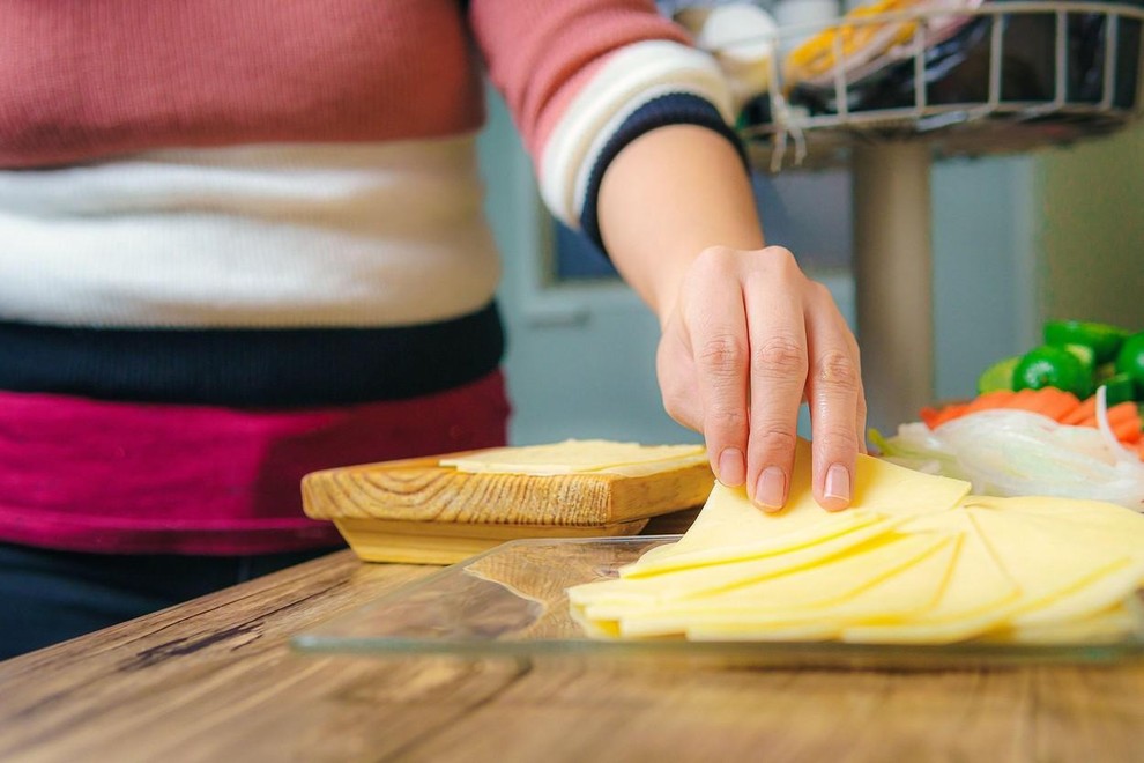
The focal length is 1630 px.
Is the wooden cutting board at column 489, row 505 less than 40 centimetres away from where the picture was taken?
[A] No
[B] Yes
A
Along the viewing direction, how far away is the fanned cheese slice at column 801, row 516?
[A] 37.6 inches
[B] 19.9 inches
B
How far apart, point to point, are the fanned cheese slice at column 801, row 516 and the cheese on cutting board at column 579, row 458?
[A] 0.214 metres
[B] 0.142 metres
B
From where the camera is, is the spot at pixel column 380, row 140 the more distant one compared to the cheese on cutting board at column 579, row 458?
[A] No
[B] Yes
B
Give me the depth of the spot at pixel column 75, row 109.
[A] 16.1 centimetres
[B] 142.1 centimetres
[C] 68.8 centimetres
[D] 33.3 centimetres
C
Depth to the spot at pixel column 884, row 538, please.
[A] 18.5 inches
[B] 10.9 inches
A
